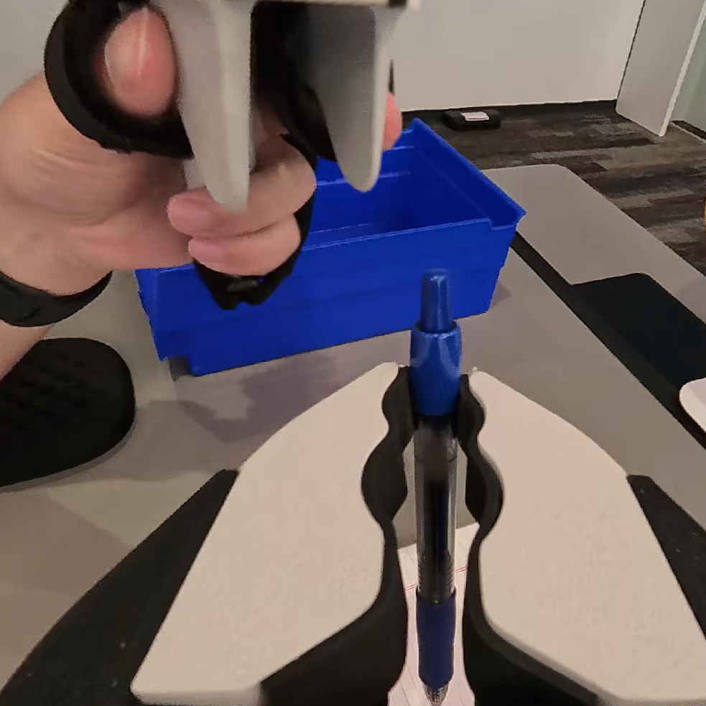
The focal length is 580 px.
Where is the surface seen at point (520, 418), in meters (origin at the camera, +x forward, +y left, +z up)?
(0.103, -0.032, -0.013)

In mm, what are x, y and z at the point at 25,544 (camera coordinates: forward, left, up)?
(363, 187, -117)

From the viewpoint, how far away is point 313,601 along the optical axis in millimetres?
70

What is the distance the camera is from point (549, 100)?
127.77 inches

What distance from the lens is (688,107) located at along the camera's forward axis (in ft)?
10.582

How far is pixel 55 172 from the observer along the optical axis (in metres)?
0.197

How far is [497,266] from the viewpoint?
495mm

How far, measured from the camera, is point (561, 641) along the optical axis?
0.201 ft

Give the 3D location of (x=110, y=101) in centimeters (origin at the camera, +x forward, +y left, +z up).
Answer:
(15.1, 5.2, 5.6)

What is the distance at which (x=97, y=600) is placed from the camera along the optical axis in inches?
2.91

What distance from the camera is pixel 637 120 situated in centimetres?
324.4

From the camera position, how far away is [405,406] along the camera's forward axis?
119 mm
